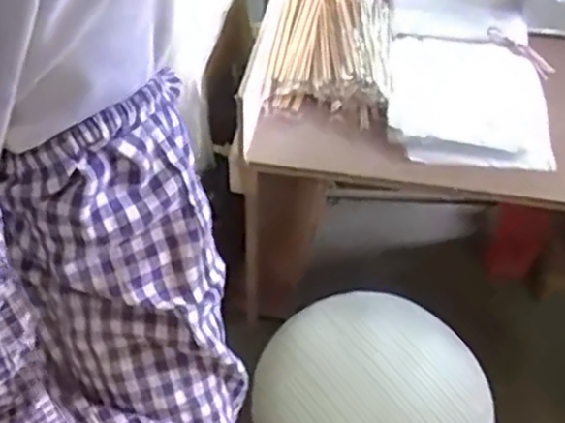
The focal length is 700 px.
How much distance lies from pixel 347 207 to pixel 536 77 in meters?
0.672

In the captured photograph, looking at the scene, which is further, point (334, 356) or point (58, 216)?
point (334, 356)

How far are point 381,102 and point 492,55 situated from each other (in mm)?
213

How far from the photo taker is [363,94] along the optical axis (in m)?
1.011

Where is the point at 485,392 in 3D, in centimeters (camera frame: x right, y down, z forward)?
(26.0, 23.3, 90.9)

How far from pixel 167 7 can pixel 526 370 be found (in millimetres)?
1280

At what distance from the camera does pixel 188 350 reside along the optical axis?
13.68 inches

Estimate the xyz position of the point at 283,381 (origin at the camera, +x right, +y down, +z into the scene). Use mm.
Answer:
(1, 215, 890)

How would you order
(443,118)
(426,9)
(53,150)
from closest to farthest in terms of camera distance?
1. (53,150)
2. (443,118)
3. (426,9)

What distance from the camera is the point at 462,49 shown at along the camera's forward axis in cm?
109.1

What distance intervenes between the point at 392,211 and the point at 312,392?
80.3 cm

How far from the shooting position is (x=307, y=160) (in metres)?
1.002

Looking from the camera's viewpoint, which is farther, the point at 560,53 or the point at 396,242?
the point at 396,242

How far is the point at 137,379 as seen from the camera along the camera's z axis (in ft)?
1.154

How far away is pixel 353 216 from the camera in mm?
1632

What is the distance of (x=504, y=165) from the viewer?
0.959m

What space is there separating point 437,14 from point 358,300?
522 millimetres

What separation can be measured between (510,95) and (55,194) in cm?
86.5

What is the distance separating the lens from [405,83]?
1.083 m

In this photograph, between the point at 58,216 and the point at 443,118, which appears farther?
the point at 443,118

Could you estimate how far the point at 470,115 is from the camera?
1.035 meters

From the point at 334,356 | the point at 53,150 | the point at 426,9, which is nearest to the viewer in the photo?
the point at 53,150

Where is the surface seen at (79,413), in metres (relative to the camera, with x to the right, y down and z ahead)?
(-0.101, 0.101, 0.353)
